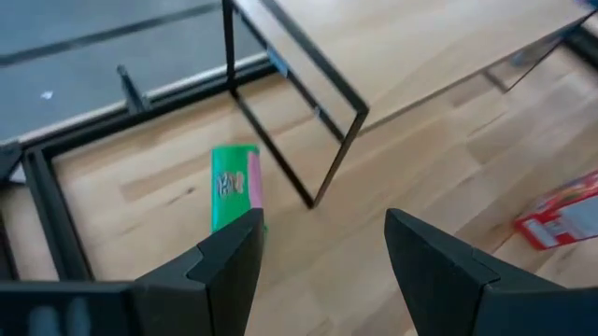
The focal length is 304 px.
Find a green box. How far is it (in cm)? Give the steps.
Pixel: (235, 188)
Edge pixels: (210, 188), (260, 188)
Apparent size = 260 - 210 = 50 px
Real size ≈ 3.6 cm
Distance = focal length · real size / apparent size = 304 · 3.6 / 50 = 21.9 cm
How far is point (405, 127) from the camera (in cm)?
43.3
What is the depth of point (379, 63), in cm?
27.0
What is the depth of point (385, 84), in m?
0.26
